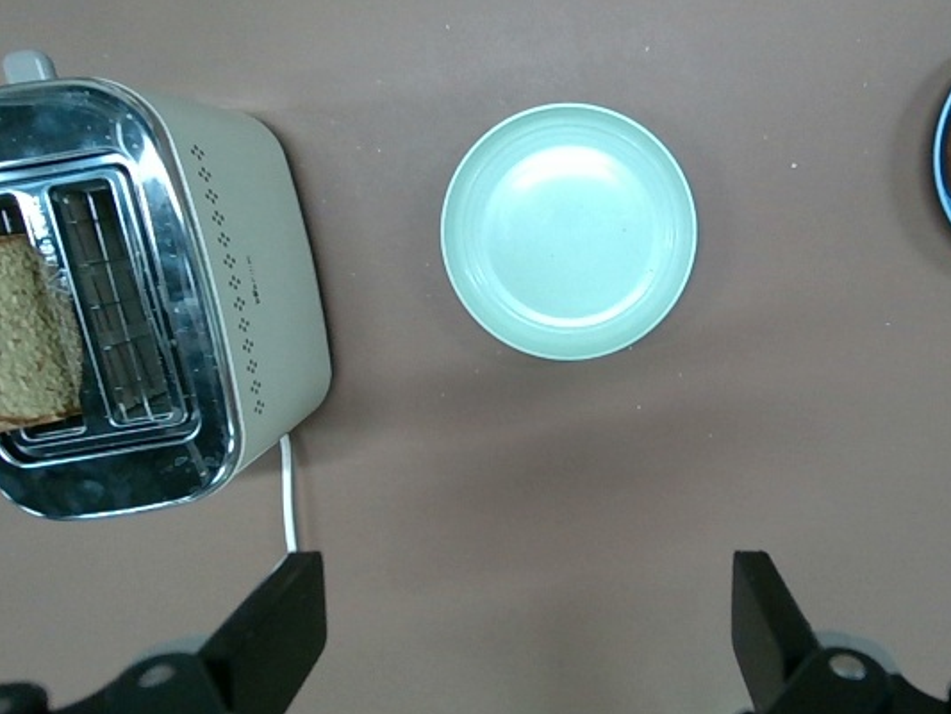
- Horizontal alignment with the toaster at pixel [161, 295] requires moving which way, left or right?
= left
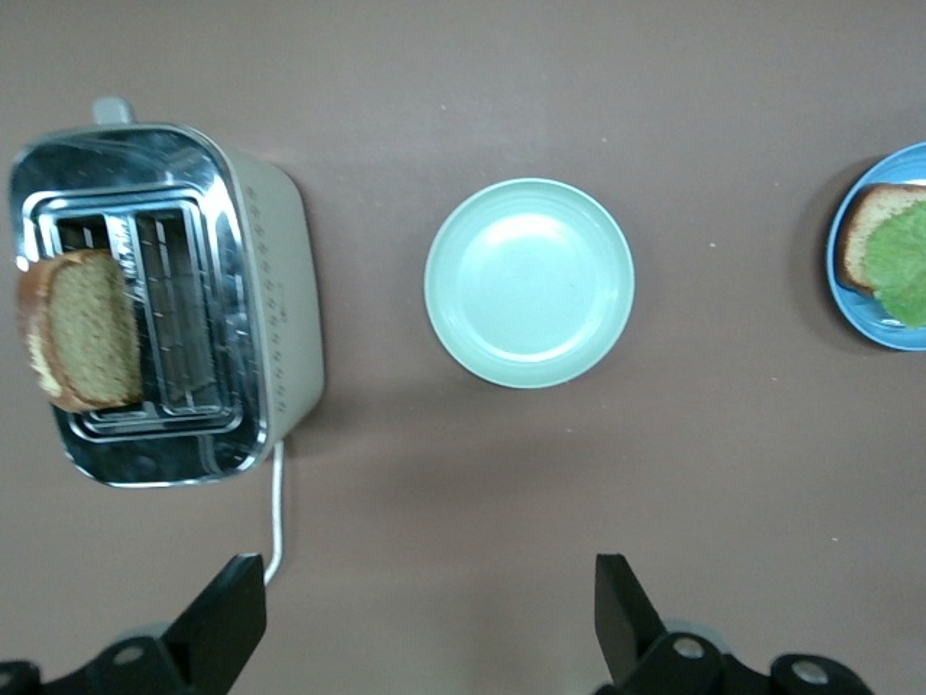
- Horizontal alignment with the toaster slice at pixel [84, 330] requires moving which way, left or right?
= left
